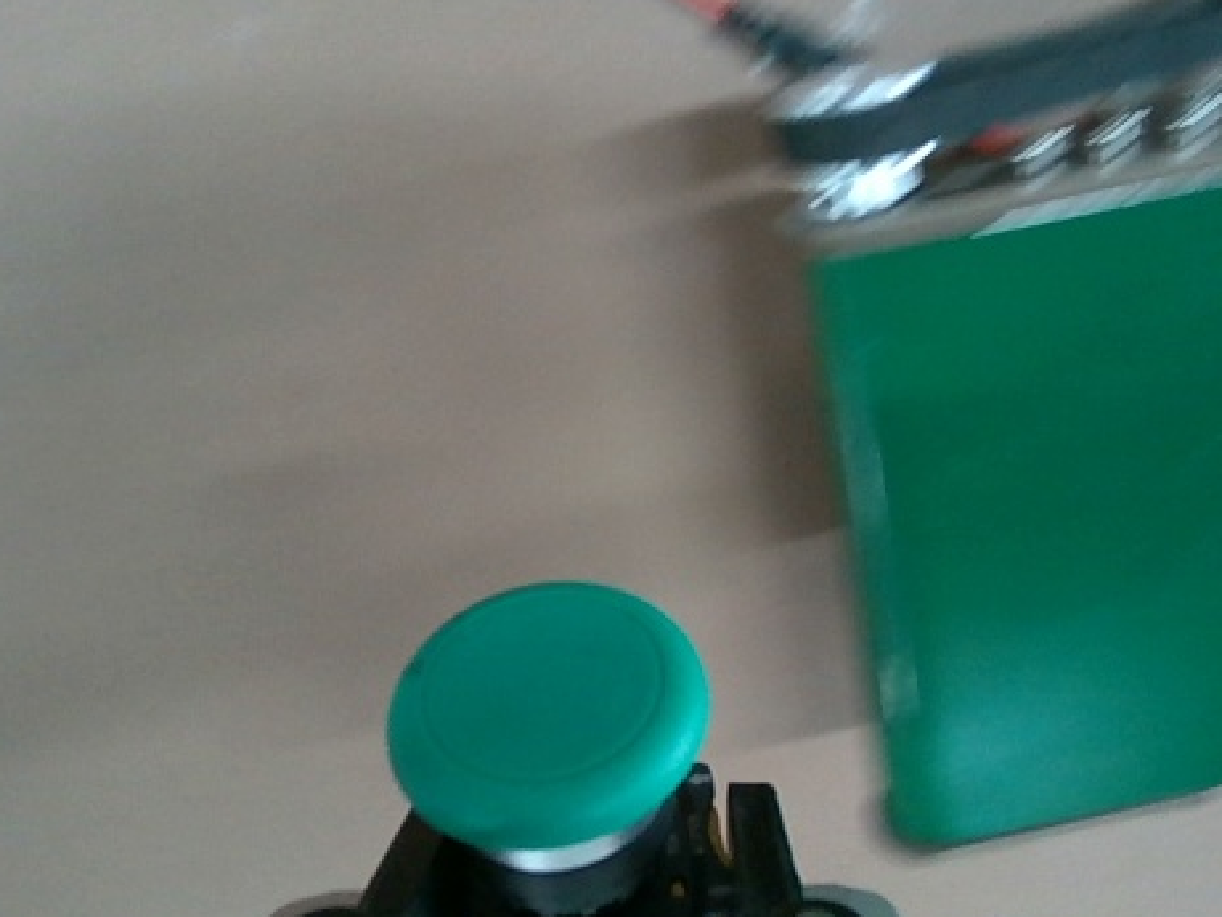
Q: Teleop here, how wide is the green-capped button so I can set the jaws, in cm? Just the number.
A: 3.9
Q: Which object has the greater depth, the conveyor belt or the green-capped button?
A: conveyor belt
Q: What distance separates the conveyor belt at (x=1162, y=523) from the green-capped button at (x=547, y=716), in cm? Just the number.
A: 14.7
